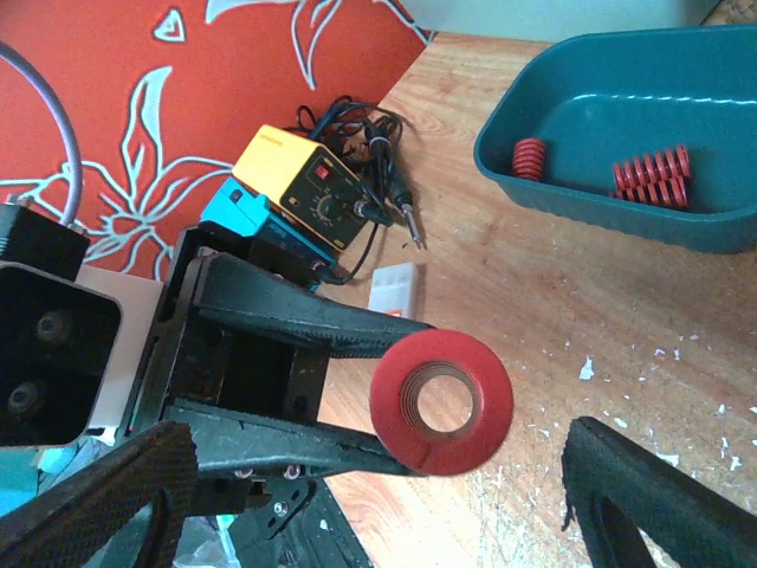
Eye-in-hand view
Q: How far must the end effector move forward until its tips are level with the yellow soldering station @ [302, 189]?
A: 420 mm
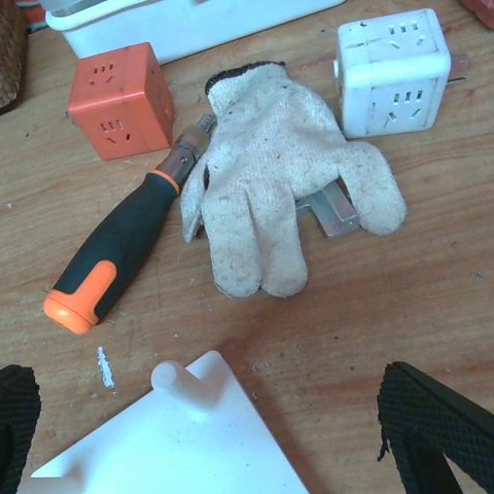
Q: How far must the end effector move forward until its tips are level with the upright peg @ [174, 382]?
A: 42 mm
